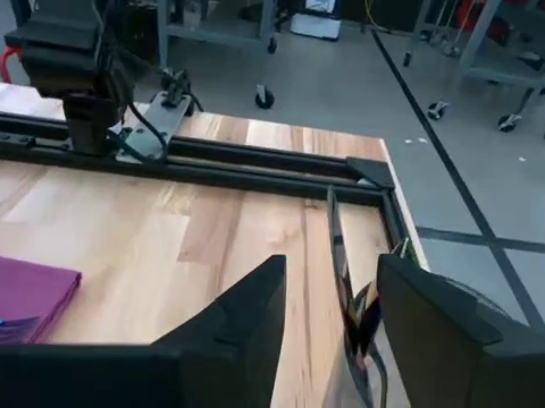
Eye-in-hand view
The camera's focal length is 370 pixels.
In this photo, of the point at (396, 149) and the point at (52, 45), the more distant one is the point at (396, 149).
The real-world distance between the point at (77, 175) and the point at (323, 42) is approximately 365 cm.
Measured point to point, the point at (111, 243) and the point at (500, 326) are 37 cm apart.
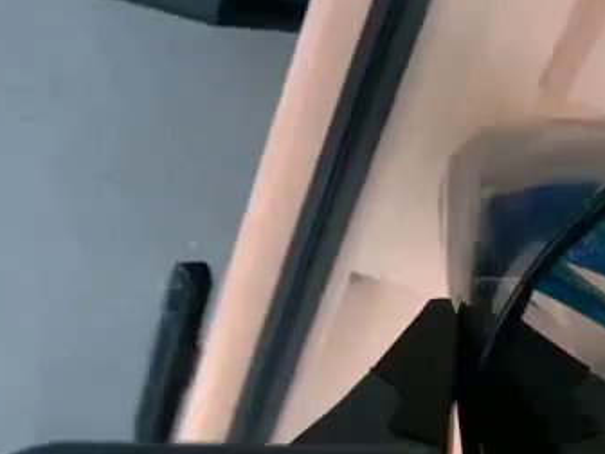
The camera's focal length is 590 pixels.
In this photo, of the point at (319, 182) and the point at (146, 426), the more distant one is the point at (146, 426).
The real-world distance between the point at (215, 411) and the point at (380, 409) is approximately 24 cm.
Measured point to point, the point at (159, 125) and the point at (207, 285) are 85 cm apart.
